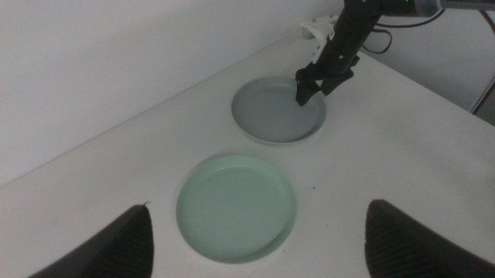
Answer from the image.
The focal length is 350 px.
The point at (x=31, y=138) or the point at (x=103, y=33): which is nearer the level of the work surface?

The point at (x=31, y=138)

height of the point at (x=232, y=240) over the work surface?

Approximately 0 millimetres

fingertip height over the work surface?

Approximately 392 millimetres

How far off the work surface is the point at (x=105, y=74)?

Approximately 126 millimetres

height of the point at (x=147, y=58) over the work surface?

Approximately 118 millimetres

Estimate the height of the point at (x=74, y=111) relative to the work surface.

Approximately 83 millimetres

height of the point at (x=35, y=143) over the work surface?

Approximately 57 millimetres

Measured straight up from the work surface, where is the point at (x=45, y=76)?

Approximately 168 millimetres

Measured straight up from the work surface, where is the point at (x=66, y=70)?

Approximately 163 millimetres

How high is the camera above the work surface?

Approximately 501 millimetres

